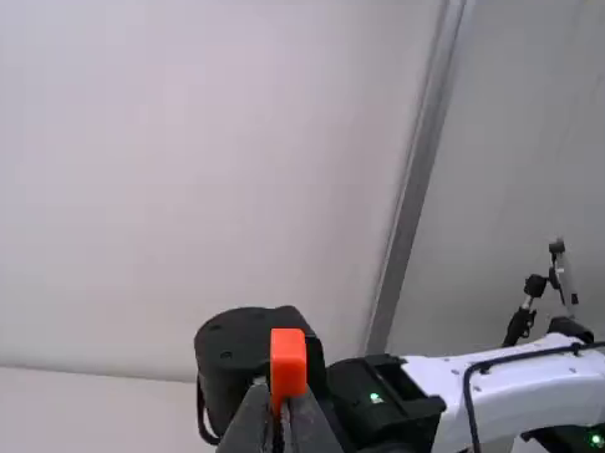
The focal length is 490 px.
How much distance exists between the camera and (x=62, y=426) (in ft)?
2.77

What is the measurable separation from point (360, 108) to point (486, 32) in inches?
9.49

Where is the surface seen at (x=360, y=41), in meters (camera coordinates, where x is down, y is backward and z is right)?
(-0.313, -0.829, 0.097)

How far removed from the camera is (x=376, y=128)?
2.904 feet

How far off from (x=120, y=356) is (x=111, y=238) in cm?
26.7

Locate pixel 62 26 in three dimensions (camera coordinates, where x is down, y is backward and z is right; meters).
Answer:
(-0.325, -0.765, -0.389)

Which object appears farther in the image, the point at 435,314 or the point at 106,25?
the point at 435,314

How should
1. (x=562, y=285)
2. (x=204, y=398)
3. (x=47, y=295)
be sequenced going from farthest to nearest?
(x=47, y=295), (x=562, y=285), (x=204, y=398)

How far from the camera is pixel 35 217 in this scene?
868mm

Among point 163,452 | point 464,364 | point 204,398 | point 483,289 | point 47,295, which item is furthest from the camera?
point 483,289

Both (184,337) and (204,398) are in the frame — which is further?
(184,337)

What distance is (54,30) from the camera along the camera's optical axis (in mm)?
765

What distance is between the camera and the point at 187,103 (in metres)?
0.83

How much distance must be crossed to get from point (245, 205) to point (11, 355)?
582 mm

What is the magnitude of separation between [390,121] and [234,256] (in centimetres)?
38.6

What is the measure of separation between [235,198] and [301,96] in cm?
22.0

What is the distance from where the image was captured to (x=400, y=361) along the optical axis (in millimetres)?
369

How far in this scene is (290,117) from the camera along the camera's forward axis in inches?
33.87

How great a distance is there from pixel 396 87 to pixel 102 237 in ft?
1.98

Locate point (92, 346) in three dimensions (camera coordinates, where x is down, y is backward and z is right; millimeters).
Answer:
(249, -979, -434)

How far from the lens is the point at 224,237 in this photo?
36.44 inches

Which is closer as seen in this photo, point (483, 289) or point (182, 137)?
point (182, 137)

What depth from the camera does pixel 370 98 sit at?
2.836 ft
